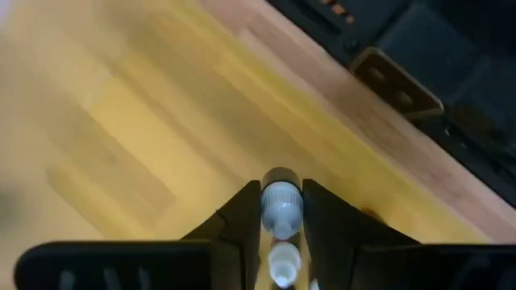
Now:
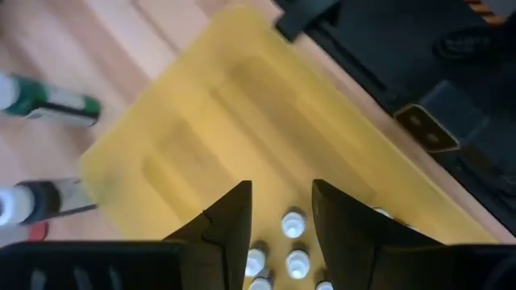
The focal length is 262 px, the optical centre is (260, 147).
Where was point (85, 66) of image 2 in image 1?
out of view
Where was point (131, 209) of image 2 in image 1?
[45, 229]
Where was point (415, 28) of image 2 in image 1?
out of view
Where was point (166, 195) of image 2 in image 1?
[82, 207]
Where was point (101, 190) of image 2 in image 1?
[4, 210]
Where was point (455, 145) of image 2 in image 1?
[436, 106]
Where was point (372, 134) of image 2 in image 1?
[326, 100]
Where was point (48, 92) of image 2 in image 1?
out of view
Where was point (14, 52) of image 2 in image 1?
out of view
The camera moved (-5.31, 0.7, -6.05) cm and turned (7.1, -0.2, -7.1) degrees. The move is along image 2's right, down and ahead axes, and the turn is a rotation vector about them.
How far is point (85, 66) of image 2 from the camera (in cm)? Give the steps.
Match in image 1: out of view, so can't triangulate
Depth ≈ 28.5 cm
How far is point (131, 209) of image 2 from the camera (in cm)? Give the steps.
Match in image 1: (45, 229)
Lens distortion: small
Without the rotation = (45, 229) rotated by (-7.1, 0.2, 7.1) degrees = (27, 237)
Parallax in x = 27 − 131 = -104 px
Pixels from centre = 27 − 260 = -233 px
Depth = (focal length × move right − pixels from centre × move ahead) ÷ parallax = (262 × (-5.31) − (-233) × (-6.05)) ÷ (-104) = (-1391.22 − 1409.65) ÷ (-104) = -2800.87 ÷ (-104) = 26.9 cm
